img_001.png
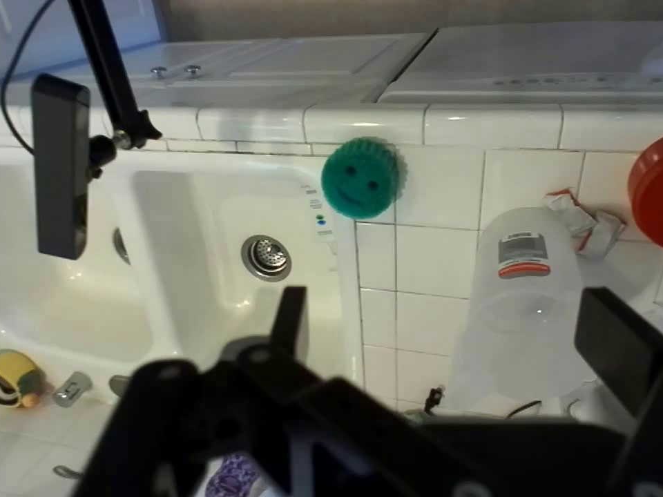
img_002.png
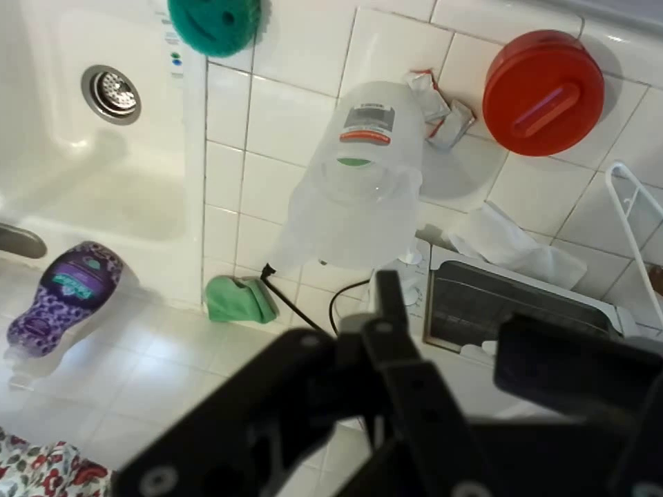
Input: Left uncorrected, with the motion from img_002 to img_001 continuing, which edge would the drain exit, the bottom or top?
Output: bottom
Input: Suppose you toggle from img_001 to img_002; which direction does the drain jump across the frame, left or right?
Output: left
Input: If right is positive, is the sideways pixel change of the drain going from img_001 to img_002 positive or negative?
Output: negative
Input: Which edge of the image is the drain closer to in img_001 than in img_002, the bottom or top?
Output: bottom
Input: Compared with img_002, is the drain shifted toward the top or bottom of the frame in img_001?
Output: bottom
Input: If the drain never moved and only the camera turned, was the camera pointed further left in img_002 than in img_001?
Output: no
